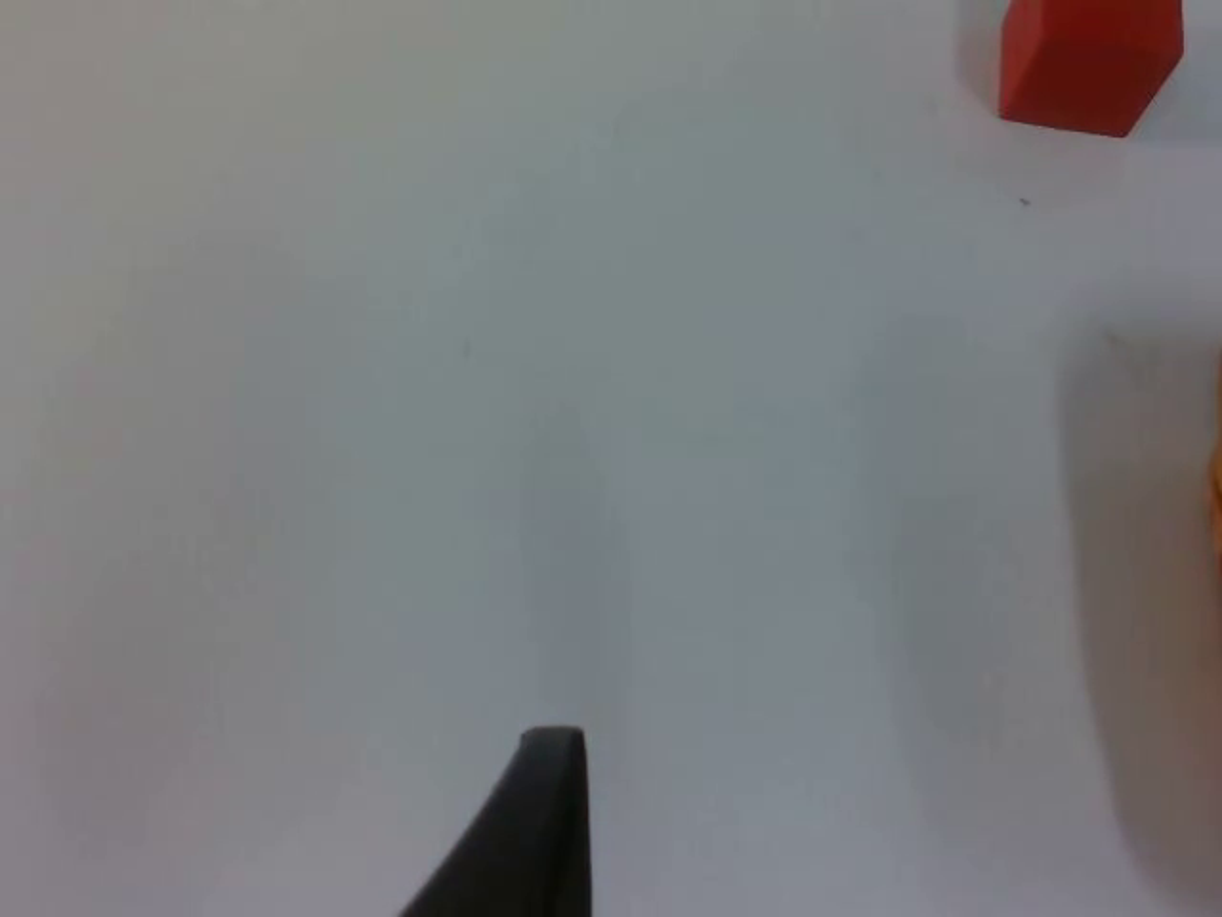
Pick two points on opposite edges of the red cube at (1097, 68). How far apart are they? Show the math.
Actual size ≈ 5.9 cm
Opposite edges: (1003, 68), (1173, 68)
Size in pixels = 1173 - 1003 = 170 px
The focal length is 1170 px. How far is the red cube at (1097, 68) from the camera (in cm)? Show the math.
Depth = focal length * actual size / size in pixels = 1170 * 5.9 / 170 = 40.6 cm
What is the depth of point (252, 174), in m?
0.435
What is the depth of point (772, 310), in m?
0.420
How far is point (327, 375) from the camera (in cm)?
40.7
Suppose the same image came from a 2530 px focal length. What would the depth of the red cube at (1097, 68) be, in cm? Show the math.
Depth = focal length * actual size / size in pixels = 2530 * 5.9 / 170 = 87.8 cm
